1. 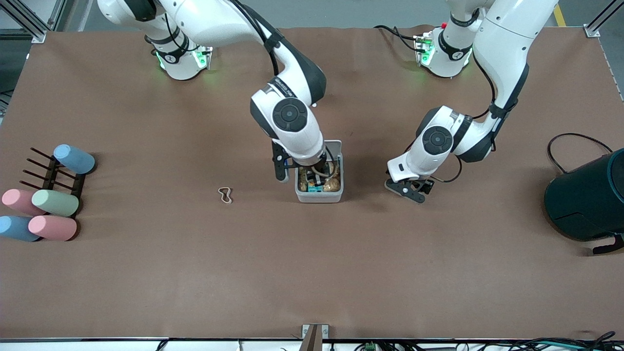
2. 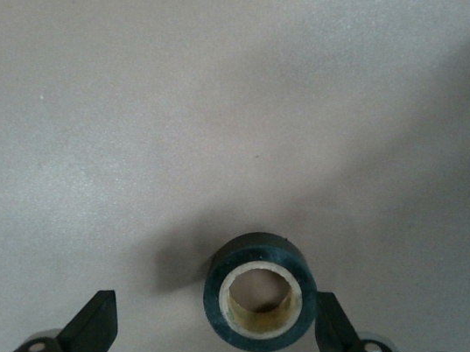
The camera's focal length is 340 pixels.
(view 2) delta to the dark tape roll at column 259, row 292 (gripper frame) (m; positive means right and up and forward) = (0.021, 0.010, 0.003)
